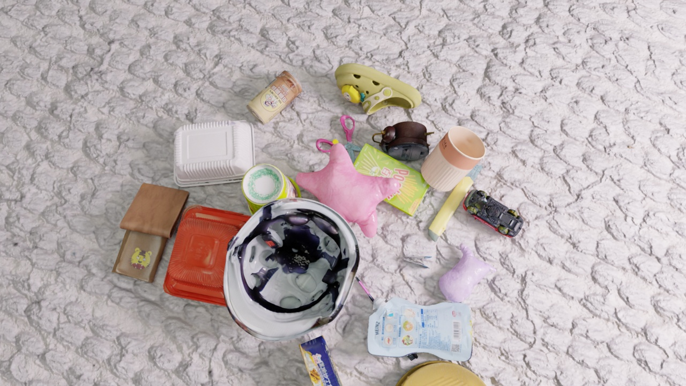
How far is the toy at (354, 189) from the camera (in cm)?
96.0
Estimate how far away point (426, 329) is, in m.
0.89
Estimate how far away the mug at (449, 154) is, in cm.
96.2
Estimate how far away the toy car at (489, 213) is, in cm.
96.2
